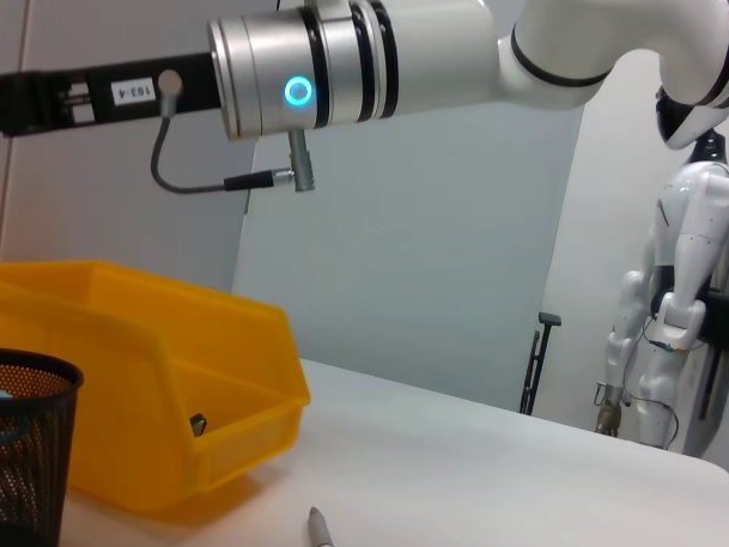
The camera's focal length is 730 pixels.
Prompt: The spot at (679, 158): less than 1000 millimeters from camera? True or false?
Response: False

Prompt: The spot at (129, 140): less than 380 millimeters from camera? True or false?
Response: False

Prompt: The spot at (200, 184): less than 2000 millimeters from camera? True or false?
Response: True

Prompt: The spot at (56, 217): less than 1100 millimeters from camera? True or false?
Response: True

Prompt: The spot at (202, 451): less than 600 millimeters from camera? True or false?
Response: True

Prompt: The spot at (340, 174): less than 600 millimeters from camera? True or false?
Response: False

